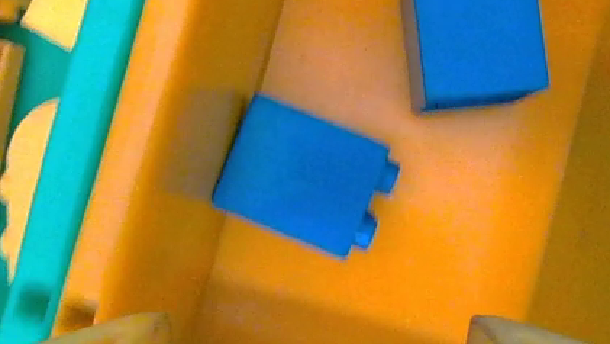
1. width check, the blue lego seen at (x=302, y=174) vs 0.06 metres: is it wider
no
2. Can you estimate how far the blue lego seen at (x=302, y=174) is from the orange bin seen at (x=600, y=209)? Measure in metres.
0.08 metres
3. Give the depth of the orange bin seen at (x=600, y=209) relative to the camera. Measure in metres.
0.14 metres
